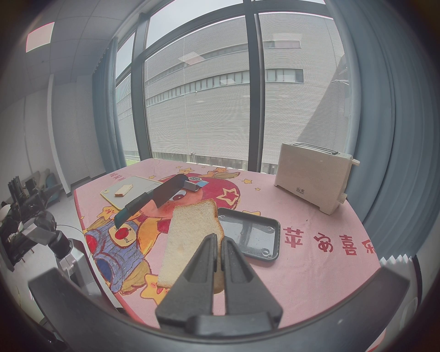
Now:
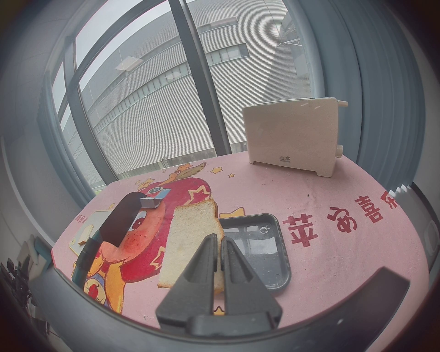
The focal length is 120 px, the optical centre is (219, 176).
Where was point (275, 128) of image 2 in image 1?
[300, 166]
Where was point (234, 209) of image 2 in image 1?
[253, 211]
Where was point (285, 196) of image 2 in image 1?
[291, 215]
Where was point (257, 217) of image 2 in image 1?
[268, 219]
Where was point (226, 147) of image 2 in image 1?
[257, 164]
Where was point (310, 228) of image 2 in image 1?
[299, 238]
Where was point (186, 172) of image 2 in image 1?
[222, 174]
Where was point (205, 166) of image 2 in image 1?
[238, 175]
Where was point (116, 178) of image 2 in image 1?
[150, 154]
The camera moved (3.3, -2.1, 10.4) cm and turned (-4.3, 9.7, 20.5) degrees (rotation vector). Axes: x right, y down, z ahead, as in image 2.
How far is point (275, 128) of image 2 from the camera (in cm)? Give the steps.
In image 1: (300, 166)
Lens distortion: too large to triangulate
Depth by eye: about 23.8 cm
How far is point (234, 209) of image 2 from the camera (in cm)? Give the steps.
In image 1: (253, 211)
Lens distortion: small
With the camera's turn undone = (253, 211) rotated by (4.3, -9.7, -20.5) degrees = (240, 191)
Shift in y = 191 - 209 = -18 px
Pixels from centre = 191 - 176 = 15 px
Depth = (focal length * move down - pixels from centre * move ahead) / shift = (120 * (-2.1) - 15 * 10.4) / (-18) = (-252 - 156) / (-18) = -408 / (-18) = 22.7 cm
